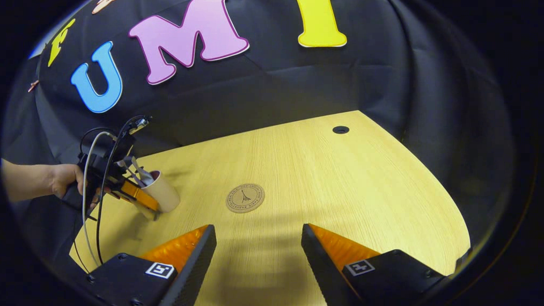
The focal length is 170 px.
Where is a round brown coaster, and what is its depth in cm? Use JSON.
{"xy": [246, 196], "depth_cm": 35.3}
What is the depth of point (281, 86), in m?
0.504
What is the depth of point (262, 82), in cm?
49.6
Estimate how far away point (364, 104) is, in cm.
52.1
